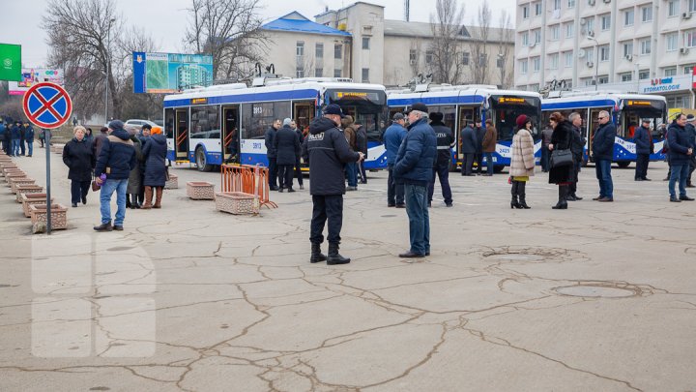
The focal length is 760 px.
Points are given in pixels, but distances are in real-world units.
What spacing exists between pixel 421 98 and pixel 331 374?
24937mm

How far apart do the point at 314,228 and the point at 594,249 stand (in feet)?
11.7

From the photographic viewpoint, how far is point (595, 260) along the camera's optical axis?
8766mm

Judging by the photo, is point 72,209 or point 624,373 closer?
point 624,373

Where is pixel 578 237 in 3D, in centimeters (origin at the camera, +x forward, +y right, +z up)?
(1071, 323, -58)

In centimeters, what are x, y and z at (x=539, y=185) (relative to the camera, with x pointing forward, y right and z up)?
(2109, 530, 29)

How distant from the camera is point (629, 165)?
33750mm

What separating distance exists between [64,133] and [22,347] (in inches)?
2890

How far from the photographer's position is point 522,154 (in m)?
14.2

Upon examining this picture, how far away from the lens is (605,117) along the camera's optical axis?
15.3m

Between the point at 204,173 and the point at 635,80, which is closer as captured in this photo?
the point at 204,173

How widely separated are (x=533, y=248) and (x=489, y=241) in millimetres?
796

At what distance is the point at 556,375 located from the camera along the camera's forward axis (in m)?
4.71

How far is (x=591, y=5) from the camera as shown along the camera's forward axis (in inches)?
2815

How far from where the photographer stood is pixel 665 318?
19.6ft

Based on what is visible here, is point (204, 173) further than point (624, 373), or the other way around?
point (204, 173)

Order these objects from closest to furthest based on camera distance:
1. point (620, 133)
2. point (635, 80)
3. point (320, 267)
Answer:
point (320, 267), point (620, 133), point (635, 80)

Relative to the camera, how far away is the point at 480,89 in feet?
88.3

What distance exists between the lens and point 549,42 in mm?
77812

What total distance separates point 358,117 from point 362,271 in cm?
1595

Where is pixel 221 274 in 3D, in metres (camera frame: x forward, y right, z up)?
(8.48, -1.40, -0.87)

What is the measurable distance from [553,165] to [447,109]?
1377 cm

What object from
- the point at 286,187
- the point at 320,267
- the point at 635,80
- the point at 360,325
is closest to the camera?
the point at 360,325
